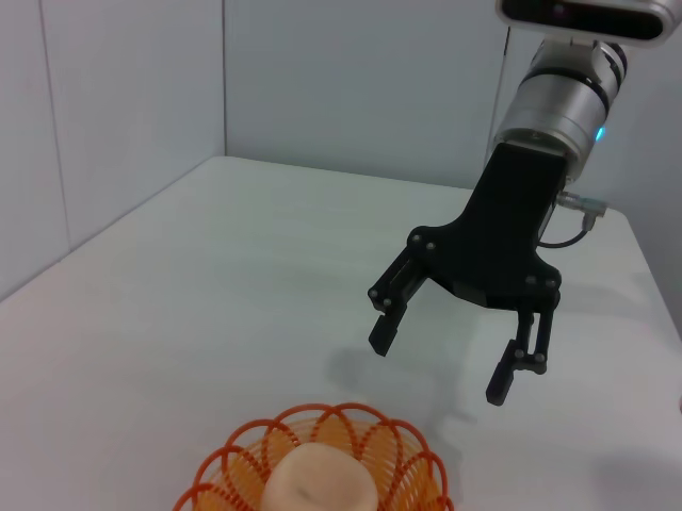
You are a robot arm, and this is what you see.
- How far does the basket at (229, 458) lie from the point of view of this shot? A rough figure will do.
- The basket at (229, 458) sits about 36 centimeters away.
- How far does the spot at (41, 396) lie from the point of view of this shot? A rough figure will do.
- The spot at (41, 396) sits about 46 centimeters away.
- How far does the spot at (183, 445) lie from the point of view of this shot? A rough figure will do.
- The spot at (183, 445) sits about 42 centimeters away.
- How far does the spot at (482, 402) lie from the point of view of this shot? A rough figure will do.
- The spot at (482, 402) sits about 49 centimeters away.
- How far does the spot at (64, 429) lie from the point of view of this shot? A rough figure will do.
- The spot at (64, 429) sits about 43 centimeters away.
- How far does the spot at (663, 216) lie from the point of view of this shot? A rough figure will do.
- The spot at (663, 216) sits about 85 centimeters away.
